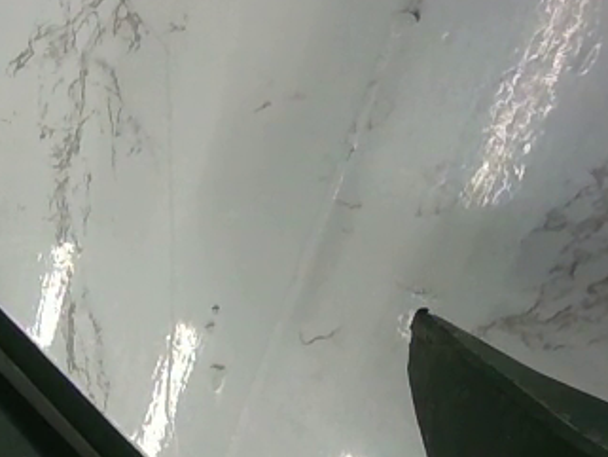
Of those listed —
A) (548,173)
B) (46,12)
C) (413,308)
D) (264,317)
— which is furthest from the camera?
(46,12)

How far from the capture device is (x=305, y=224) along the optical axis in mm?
190

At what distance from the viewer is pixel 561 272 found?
15.5 centimetres

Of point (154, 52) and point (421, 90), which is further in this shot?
point (154, 52)

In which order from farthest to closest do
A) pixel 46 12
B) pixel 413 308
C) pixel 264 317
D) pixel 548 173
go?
pixel 46 12 → pixel 264 317 → pixel 413 308 → pixel 548 173

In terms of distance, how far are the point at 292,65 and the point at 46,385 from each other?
163mm

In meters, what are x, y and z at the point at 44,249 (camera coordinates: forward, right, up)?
(0.259, -0.094, -0.008)

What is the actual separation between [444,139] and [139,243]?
105mm

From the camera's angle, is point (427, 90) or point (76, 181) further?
point (76, 181)

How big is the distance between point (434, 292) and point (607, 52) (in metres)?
0.061

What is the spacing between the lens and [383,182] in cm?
17.6

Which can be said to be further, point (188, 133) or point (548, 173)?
point (188, 133)

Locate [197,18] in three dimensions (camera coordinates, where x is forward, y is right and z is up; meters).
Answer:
(0.201, -0.029, 0.058)

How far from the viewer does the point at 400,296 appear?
177 mm

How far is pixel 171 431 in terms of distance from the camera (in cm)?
23.2

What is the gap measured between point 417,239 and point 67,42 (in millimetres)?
136

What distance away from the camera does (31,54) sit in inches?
9.73

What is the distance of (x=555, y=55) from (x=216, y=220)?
0.321 feet

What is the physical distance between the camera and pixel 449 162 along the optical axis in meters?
0.166

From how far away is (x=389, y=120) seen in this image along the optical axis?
17.2 cm

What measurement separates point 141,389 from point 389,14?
0.141m

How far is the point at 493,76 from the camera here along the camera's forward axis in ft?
0.517

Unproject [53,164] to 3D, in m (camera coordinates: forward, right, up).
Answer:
(0.249, -0.087, 0.022)
